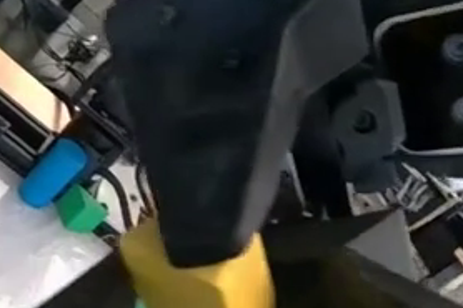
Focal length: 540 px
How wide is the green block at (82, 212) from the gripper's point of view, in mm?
Approximately 41 millimetres.
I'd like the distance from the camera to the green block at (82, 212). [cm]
It's 47.7 centimetres away.
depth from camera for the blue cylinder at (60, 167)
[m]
Maybe 0.460 metres.
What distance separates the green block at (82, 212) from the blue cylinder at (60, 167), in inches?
Roughly 1.8 inches in a straight line.
